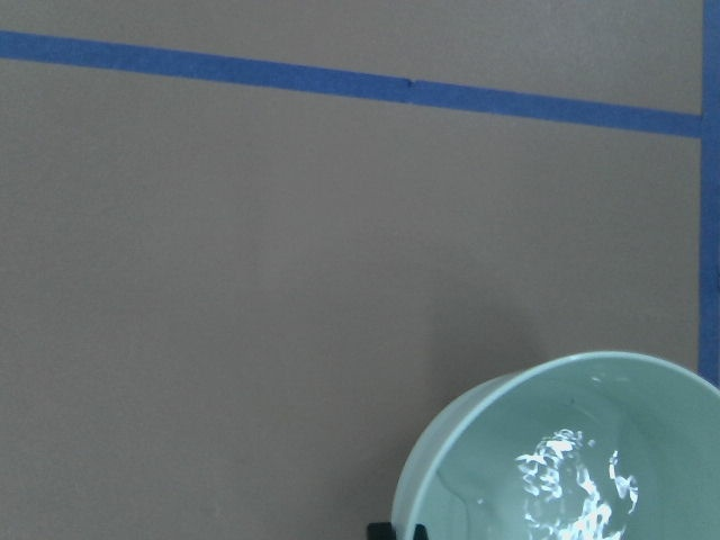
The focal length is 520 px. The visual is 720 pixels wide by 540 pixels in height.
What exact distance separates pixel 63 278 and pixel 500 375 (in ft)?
0.55

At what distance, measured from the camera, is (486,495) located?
19.5 centimetres

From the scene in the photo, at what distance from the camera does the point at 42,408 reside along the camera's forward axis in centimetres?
18.3

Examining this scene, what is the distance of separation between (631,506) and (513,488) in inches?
1.81

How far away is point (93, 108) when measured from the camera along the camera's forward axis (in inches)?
7.45

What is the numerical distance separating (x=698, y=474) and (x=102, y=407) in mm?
210

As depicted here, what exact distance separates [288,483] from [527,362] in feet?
0.34

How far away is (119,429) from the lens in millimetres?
186

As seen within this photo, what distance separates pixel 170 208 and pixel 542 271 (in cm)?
14.7

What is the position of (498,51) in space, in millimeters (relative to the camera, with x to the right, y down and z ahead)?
(57, -90, 213)

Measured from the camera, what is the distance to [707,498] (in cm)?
17.8

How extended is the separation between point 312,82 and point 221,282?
8.4 centimetres

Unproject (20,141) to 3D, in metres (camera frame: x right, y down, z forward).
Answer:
(-0.121, -0.047, 0.185)

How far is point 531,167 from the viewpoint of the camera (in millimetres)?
213

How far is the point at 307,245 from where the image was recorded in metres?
0.20

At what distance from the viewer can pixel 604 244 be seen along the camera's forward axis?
0.709ft

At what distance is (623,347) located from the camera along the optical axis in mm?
215

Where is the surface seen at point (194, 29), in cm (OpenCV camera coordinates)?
(-6.2, -9.1, 19.5)
